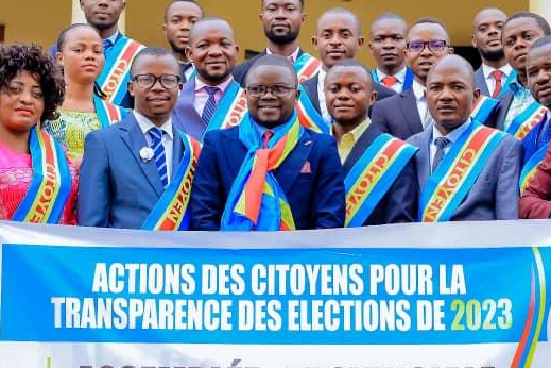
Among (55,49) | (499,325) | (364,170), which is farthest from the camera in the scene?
(55,49)

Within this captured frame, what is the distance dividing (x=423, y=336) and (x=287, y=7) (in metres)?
2.69

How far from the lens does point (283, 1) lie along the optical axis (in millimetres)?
6077

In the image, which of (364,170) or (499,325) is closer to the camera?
(499,325)

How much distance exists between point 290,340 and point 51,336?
0.79m

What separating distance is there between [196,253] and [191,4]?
2.71 metres

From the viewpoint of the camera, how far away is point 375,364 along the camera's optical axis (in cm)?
380

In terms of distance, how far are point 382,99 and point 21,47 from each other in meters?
1.89

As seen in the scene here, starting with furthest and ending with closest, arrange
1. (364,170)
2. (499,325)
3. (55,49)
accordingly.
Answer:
1. (55,49)
2. (364,170)
3. (499,325)

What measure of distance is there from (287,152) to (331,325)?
2.48 feet

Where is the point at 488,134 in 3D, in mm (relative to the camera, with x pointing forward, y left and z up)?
(4514, -834, 193)

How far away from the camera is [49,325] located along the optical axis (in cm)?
383

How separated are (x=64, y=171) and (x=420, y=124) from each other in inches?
72.6

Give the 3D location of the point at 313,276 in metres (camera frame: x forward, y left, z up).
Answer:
(3.90, -0.13, -0.31)

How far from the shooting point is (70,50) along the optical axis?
5.24 meters

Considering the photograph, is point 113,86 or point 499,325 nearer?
point 499,325

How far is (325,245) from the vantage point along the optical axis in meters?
3.94

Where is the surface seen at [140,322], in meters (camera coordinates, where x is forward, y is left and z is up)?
(3.84, 0.45, -0.46)

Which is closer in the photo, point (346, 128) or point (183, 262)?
point (183, 262)

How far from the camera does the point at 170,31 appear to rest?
20.8ft

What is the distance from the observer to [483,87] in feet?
19.8

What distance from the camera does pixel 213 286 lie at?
3891 millimetres

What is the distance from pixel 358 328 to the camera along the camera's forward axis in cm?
384
